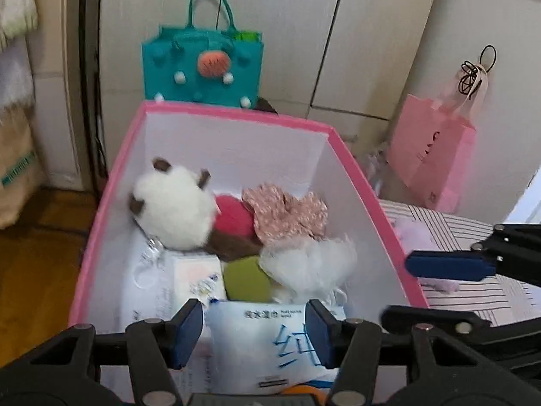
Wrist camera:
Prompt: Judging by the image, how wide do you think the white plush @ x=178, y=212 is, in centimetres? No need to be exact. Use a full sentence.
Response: In reality, the white plush @ x=178, y=212 is 7 centimetres wide.

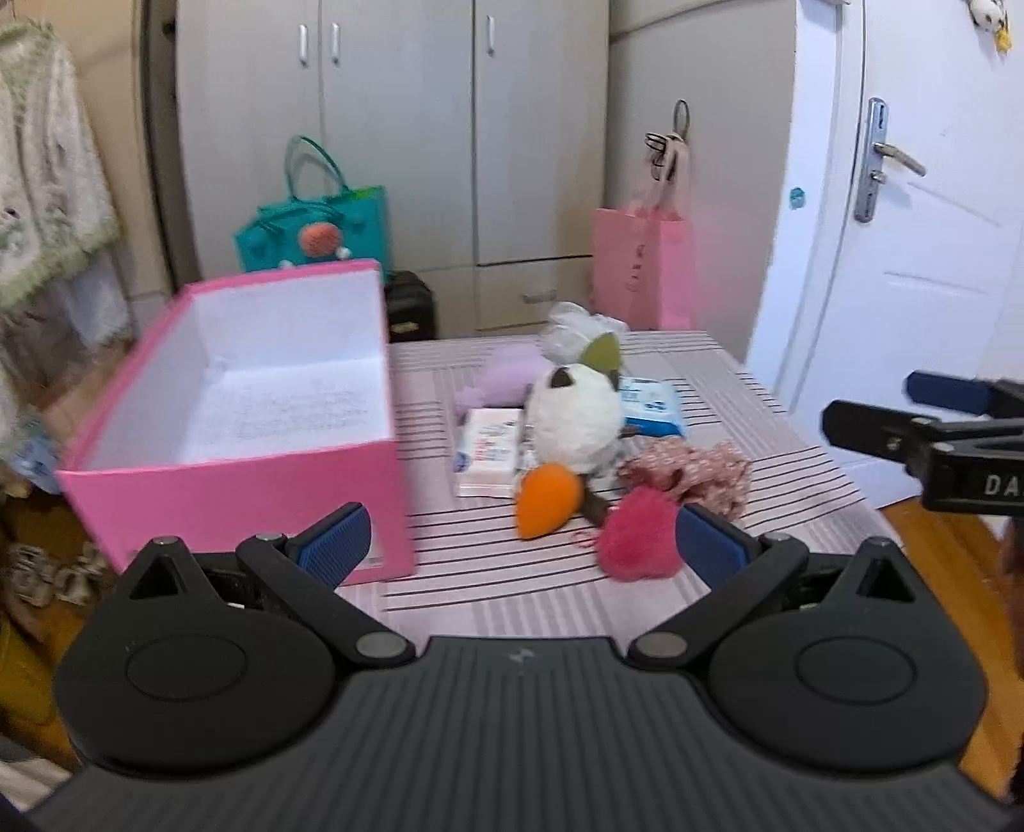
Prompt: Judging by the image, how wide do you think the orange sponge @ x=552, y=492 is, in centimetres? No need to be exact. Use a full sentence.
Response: In reality, the orange sponge @ x=552, y=492 is 4 centimetres wide.

